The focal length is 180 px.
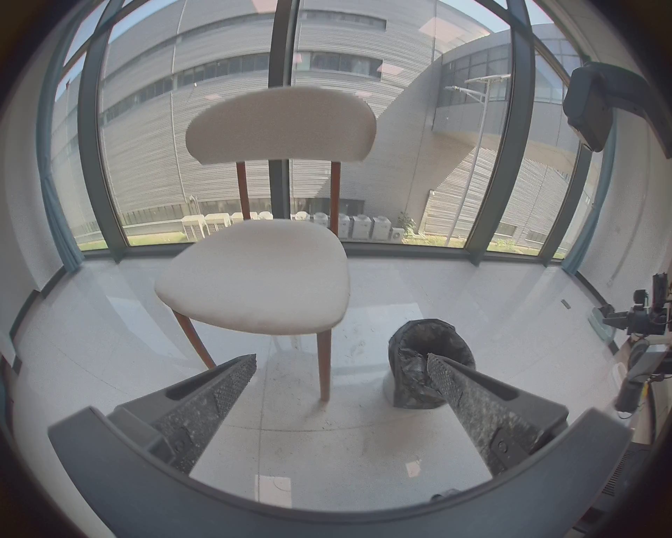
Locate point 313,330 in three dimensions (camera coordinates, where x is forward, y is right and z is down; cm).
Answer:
(24.8, -3.1, 8.7)

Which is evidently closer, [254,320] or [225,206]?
[254,320]

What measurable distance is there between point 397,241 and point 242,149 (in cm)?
107.7

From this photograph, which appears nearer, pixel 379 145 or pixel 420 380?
pixel 420 380

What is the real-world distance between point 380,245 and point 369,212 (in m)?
0.264

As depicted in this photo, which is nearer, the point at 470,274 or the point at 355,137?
the point at 355,137

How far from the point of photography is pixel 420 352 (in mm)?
490

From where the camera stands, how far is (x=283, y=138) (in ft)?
1.243

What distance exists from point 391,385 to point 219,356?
0.633 m

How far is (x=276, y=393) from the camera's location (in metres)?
0.514

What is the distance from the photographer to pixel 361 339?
718mm

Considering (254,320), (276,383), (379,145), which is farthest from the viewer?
(379,145)

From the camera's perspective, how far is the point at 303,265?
0.339 m

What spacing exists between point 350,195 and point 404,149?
40.7cm

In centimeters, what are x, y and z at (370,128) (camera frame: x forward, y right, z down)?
(33.0, 7.6, -30.3)

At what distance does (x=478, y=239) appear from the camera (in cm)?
112.5

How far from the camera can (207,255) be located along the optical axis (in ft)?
1.117

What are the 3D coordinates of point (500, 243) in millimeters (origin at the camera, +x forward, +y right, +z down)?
(1343, 1556, -235)

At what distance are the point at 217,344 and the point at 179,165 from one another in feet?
3.557

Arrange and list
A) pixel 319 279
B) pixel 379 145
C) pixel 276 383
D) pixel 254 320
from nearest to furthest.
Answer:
pixel 254 320
pixel 319 279
pixel 276 383
pixel 379 145

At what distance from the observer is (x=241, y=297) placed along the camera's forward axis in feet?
0.854

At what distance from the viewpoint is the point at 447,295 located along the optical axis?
965 millimetres

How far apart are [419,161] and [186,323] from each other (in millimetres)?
1244
